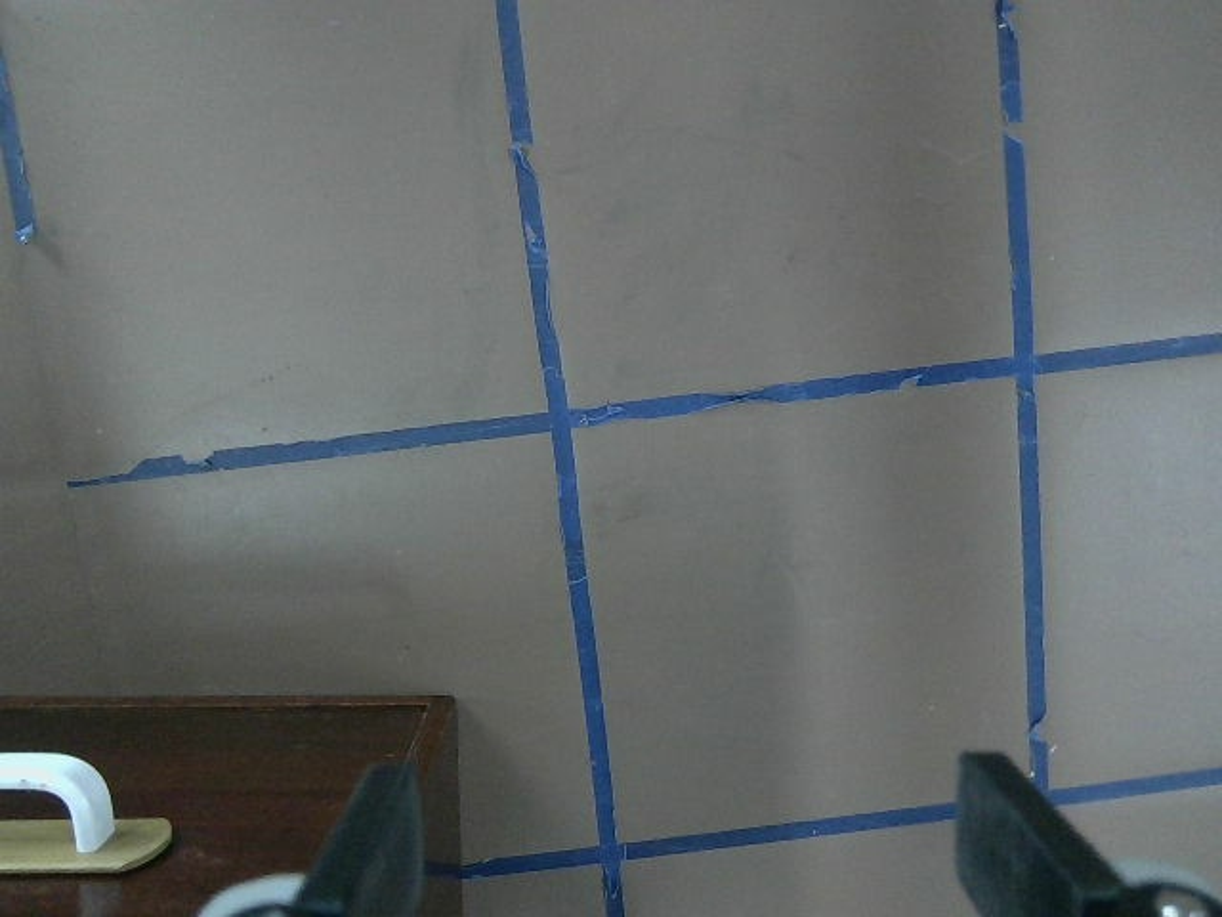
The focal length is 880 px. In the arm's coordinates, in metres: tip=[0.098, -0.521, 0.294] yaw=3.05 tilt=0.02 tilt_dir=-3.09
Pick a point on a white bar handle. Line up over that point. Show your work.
White bar handle: at (48, 772)
Spot straight below the gripper: (631, 520)
Gap right in the image: about -0.206 m
Gap up in the image: about -0.058 m
Image right, in the arm's axes = (cos(yaw), sin(yaw)) = (cos(3.05), sin(3.05)) = (-0.996, 0.091)
Image up, in the arm's axes = (-sin(yaw), cos(yaw)) = (-0.091, -0.996)
Move = gap right * image right + gap up * image up = -0.206 * (-0.996, 0.091) + (-0.058) * (-0.091, -0.996) = (0.210, 0.039) m
Goal = tip + move = (0.098, -0.521) + (0.210, 0.039) = (0.308, -0.482) m
Length of the move = sqrt(0.210^2 + 0.039^2) = 0.214 m
Lined up before moving (within 0.02 m)? 0.214 >= 0.02, so no
